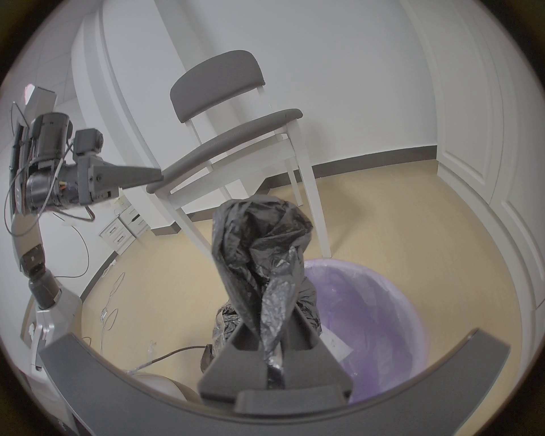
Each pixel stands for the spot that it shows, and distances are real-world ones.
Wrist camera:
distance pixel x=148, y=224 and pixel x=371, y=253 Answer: 184.8 centimeters.
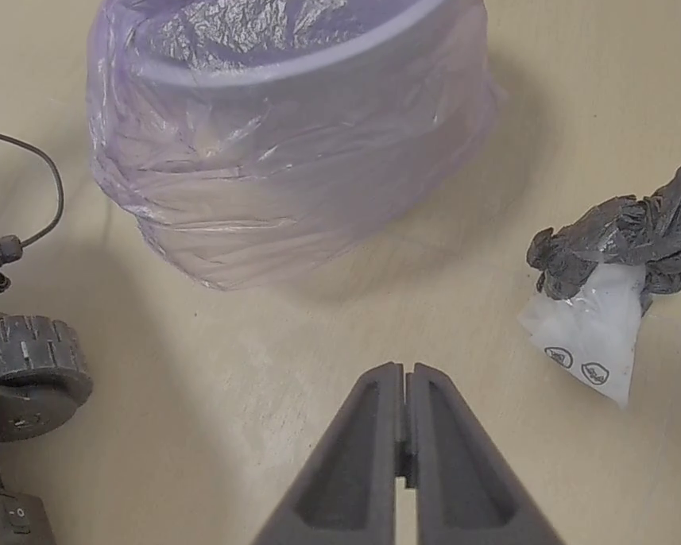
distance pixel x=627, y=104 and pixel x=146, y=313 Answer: 56.2 centimeters.
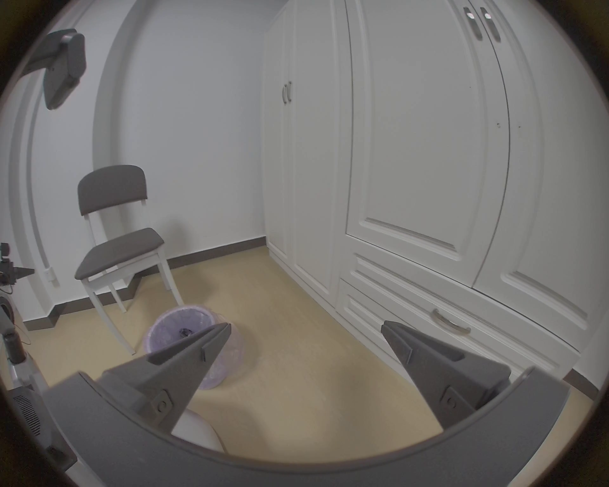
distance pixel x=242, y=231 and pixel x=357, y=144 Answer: 115.8 centimeters.
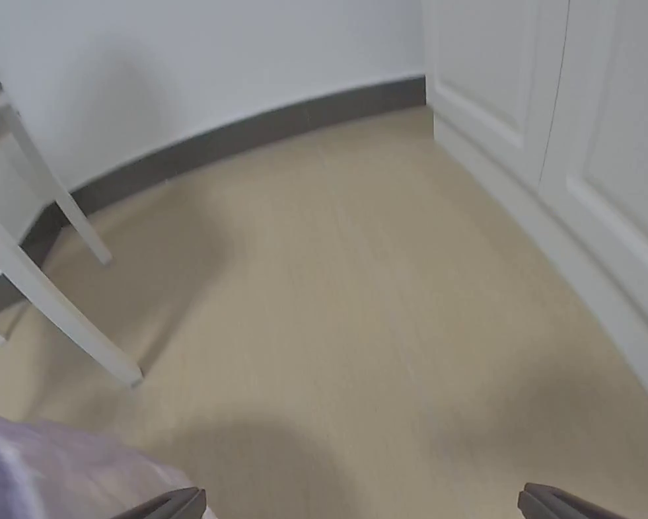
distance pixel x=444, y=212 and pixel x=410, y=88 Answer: 50.4 centimeters.
